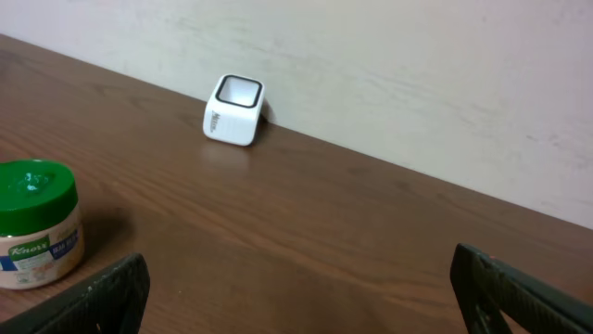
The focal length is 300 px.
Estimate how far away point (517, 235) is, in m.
0.481
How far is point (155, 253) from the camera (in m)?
0.288
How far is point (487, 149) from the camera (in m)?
0.558
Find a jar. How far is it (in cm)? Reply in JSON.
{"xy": [42, 244], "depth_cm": 21.6}
